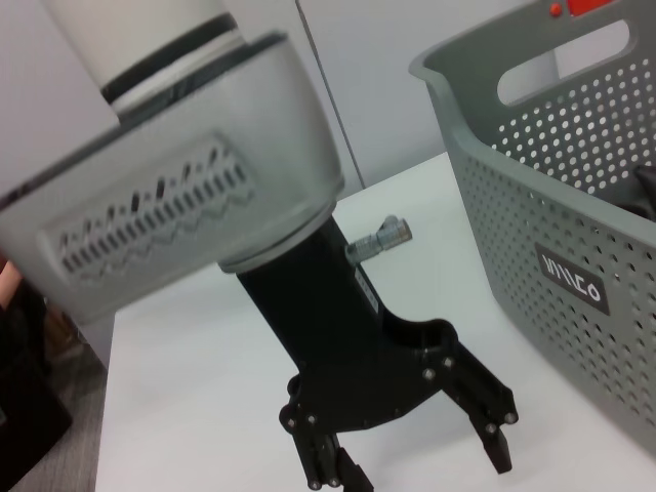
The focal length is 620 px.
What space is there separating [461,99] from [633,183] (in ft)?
0.553

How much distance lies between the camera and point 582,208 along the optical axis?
0.256 m

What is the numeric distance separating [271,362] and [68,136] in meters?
0.365

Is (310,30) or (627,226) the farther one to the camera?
(310,30)

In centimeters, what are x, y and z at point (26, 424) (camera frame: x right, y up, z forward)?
(-35.3, -20.1, 71.9)

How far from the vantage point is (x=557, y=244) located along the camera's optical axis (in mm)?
306

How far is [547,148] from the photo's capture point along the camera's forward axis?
18.35 inches

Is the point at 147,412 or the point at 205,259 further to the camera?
the point at 147,412

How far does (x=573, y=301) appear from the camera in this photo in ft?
1.041

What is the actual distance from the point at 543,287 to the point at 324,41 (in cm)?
45.9

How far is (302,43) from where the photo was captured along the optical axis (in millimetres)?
702

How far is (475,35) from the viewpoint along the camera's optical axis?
41.6 cm

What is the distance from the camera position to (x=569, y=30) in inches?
17.13

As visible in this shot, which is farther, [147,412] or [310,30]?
[310,30]

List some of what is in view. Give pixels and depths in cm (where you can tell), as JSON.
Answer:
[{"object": "small black label", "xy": [573, 280], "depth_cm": 30.6}, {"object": "storage bin", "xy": [575, 186]}]

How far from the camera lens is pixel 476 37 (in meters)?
0.416

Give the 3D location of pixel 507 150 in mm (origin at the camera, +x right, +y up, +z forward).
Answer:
(127, 73, 456)

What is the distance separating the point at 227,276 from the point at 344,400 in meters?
0.424
